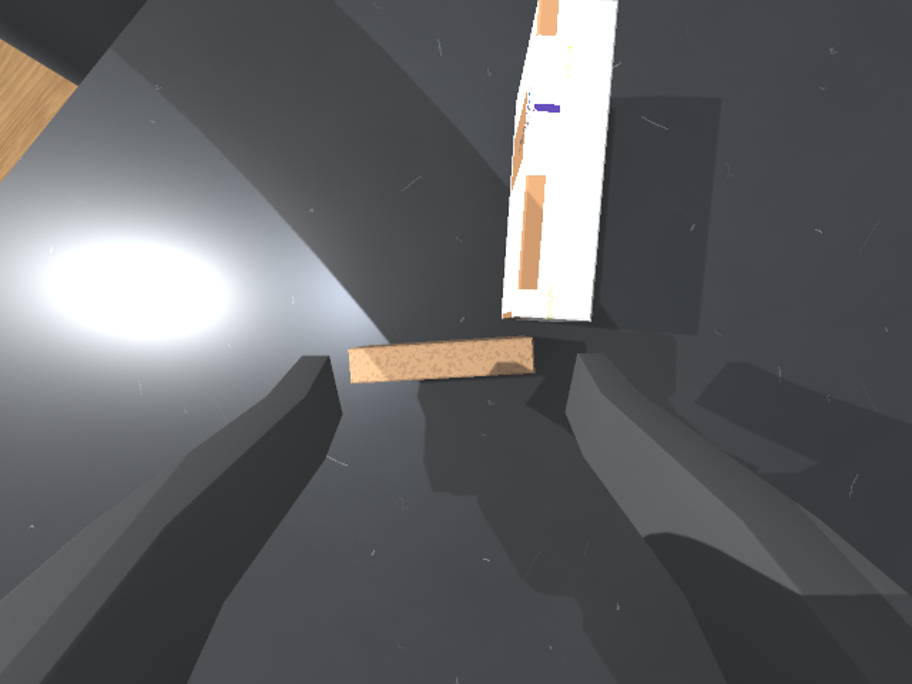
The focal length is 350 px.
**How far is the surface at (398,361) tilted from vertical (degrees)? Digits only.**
90

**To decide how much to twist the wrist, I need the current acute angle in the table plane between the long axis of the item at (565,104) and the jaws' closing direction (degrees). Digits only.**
86

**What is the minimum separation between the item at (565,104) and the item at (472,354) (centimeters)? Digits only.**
0.7

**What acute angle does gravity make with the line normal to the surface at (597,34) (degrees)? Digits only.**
0

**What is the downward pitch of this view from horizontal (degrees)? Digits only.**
86

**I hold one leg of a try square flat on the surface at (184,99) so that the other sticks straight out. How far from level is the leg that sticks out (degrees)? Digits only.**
90

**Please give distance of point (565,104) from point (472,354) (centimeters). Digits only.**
9.0

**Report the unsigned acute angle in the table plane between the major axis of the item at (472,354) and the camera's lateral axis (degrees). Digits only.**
4

